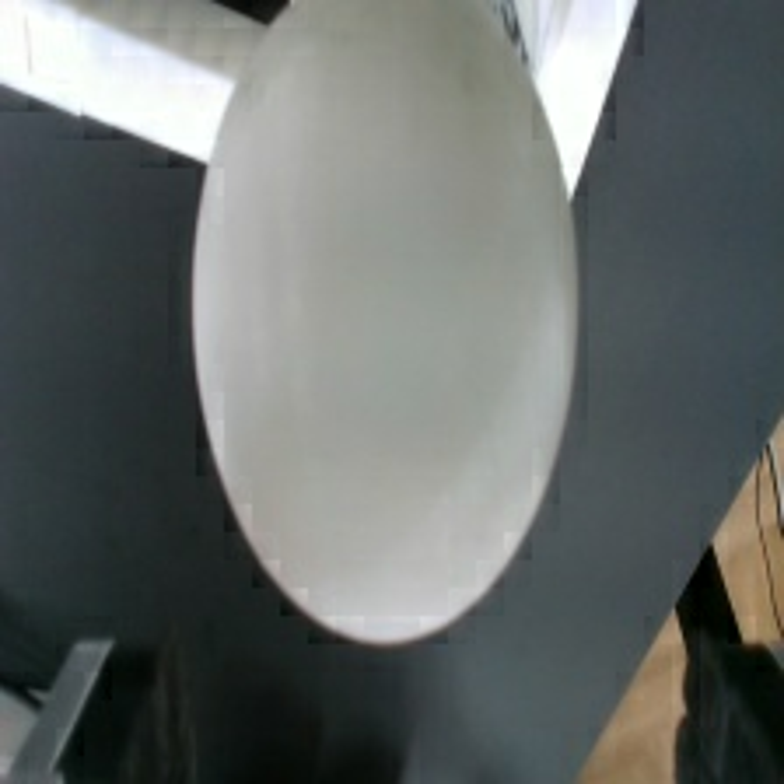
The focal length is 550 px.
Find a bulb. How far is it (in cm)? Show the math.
Location: (386, 278)
Opposite edges: (194, 322), (575, 322)
Span in the image = 575 - 194 = 381 px
Real span: about 5.5 cm
Depth = focal length * real span / span in the image = 550 * 5.5 / 381 = 7.9 cm
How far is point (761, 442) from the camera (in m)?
0.300
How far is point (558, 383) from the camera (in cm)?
8.1
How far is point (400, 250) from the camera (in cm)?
7.3
